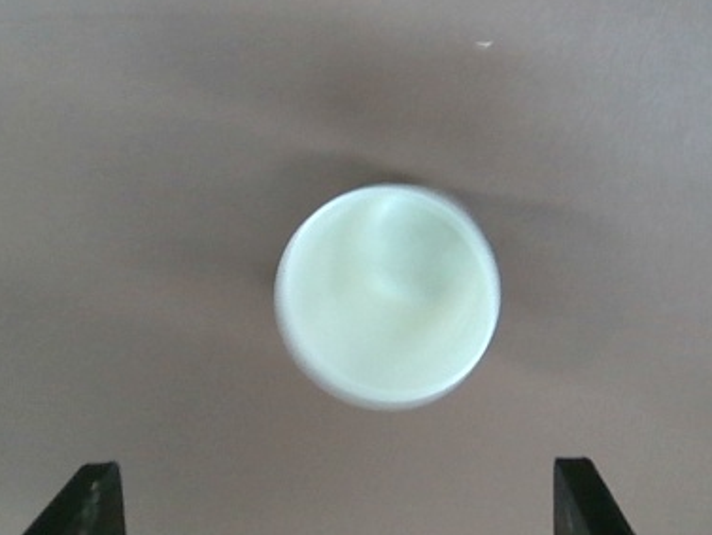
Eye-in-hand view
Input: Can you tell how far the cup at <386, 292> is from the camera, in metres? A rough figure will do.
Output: Around 0.33 metres.
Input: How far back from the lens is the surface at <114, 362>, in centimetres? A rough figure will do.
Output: The camera is 38 centimetres from the surface at <114, 362>.
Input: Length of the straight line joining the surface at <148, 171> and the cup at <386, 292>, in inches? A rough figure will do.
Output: 5 inches or so.
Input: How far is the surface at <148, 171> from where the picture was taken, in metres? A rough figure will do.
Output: Estimated at 0.35 metres.
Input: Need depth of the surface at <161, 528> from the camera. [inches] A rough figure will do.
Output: The depth is 16 inches.
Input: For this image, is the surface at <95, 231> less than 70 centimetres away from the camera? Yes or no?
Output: Yes
